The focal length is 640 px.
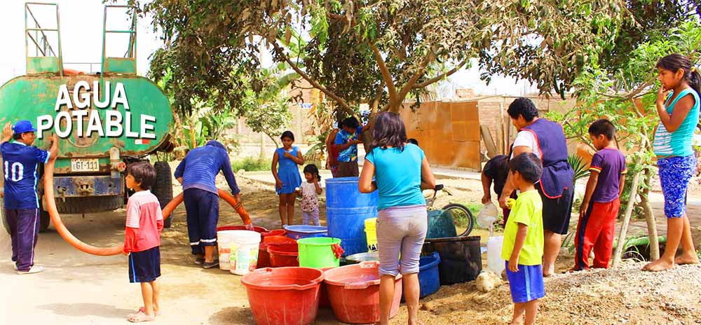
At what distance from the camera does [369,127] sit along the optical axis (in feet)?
29.9

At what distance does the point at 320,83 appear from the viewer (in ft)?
36.8

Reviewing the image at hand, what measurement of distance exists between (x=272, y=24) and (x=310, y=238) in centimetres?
232

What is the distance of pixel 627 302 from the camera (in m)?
4.74

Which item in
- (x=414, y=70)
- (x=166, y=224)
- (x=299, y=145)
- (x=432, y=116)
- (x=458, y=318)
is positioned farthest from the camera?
(x=299, y=145)

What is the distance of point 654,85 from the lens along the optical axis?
20.2ft

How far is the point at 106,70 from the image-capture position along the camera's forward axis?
8836mm

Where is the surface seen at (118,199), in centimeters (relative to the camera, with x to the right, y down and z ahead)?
(-342, 55, 941)

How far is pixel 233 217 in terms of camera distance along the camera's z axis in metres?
11.4

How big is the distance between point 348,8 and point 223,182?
11.0 m

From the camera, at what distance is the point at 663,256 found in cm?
518

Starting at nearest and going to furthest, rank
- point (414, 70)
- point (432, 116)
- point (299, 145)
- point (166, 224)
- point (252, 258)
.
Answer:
1. point (252, 258)
2. point (414, 70)
3. point (166, 224)
4. point (432, 116)
5. point (299, 145)

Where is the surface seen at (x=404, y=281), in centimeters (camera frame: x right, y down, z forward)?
(41, 91, 487)

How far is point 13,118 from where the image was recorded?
8.27 m

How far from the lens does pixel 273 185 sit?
1648 centimetres

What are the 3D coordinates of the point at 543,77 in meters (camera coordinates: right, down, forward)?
(2.08, -0.92, 6.86)

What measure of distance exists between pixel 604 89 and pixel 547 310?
207cm

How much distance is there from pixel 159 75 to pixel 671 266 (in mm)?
7646

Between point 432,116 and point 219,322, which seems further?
point 432,116

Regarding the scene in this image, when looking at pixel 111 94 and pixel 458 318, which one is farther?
pixel 111 94

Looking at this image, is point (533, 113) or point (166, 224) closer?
point (533, 113)

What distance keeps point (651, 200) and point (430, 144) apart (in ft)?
30.2

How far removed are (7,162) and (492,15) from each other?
220 inches
